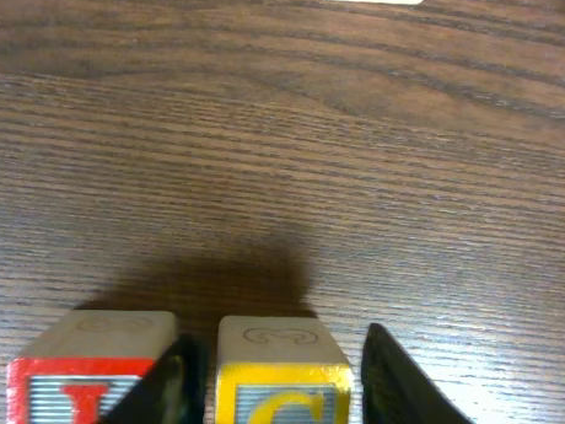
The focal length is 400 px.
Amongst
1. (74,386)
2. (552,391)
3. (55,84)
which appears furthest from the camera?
(552,391)

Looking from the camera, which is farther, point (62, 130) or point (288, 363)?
point (62, 130)

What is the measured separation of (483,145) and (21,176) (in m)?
0.132

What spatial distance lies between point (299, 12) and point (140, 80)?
4.8 centimetres

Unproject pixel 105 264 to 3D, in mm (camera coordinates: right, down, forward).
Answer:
(-49, 15, 109)

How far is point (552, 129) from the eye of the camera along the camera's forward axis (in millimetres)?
123

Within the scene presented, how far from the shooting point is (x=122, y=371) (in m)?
0.081

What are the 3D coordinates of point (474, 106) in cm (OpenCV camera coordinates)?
(5.7, -3.1, 12.0)

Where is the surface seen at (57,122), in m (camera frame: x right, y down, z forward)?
(-0.061, -0.024, 0.105)

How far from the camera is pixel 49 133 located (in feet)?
0.343

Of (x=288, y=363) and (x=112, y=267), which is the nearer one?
(x=288, y=363)

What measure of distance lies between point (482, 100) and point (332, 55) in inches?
1.85

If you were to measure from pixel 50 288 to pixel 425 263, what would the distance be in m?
0.108

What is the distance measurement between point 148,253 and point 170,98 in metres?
0.043

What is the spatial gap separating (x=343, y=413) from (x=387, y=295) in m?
0.046

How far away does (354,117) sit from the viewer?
0.115 metres

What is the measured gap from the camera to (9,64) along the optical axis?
10.2 centimetres

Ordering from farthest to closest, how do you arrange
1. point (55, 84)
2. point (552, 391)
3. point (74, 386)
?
point (552, 391)
point (55, 84)
point (74, 386)

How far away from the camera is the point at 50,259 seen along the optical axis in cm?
10.7

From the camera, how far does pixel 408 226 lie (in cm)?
11.9

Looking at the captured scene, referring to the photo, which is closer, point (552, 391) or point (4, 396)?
point (4, 396)

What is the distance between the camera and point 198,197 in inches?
4.36

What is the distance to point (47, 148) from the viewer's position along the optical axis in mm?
105
